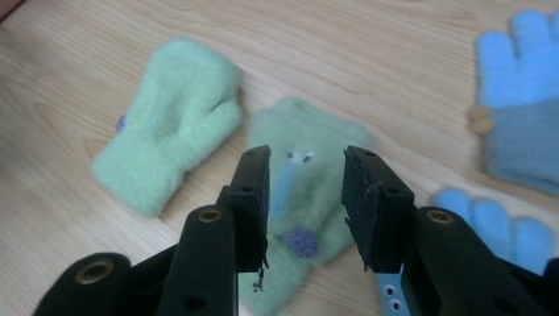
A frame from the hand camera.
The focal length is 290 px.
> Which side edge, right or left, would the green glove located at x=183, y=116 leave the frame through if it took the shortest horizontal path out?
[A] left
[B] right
[A] left
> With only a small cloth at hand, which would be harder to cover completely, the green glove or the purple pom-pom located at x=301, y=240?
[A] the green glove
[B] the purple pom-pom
[A] the green glove
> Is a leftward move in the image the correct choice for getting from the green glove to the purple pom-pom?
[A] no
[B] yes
[A] no
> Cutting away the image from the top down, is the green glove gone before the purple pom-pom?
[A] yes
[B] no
[A] yes
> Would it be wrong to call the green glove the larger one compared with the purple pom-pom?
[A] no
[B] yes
[A] no
